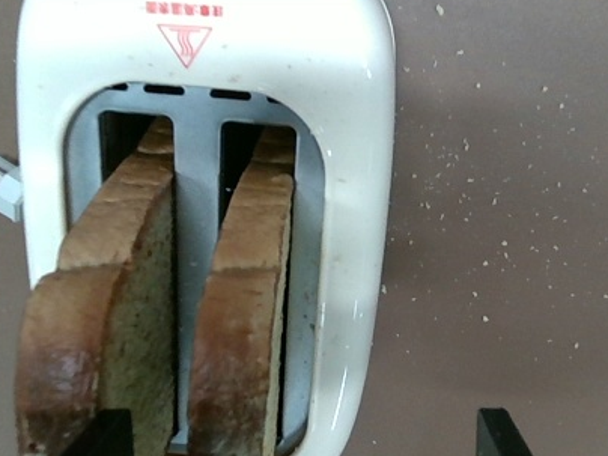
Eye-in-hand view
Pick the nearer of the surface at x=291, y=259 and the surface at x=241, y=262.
The surface at x=241, y=262.

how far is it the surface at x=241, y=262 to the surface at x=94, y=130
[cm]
About 8.3 cm.

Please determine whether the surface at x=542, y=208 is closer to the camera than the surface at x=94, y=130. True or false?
False.

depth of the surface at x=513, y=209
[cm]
About 35.4 cm.

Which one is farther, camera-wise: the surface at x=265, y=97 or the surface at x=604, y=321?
The surface at x=604, y=321.

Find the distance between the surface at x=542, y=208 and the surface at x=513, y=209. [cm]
About 1.8 cm.

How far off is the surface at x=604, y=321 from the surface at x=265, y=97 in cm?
About 29.8 cm.

